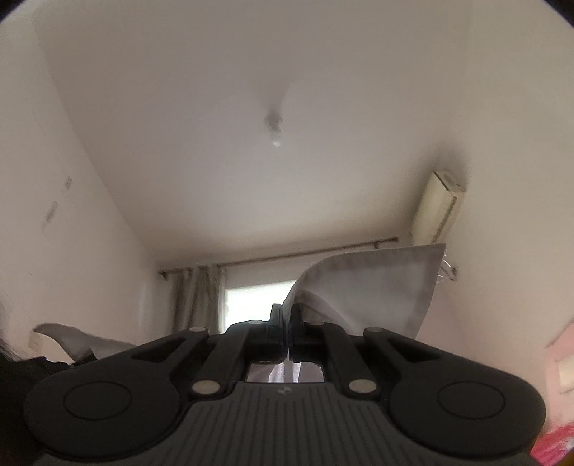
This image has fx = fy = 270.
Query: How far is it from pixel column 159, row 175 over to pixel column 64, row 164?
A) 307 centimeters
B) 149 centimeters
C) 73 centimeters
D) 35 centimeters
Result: C)
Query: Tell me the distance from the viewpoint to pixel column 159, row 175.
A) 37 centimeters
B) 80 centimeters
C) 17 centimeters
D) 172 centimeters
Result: D)
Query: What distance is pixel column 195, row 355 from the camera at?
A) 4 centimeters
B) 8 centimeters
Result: B)
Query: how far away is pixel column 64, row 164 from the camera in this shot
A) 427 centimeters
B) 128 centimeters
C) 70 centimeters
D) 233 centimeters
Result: B)
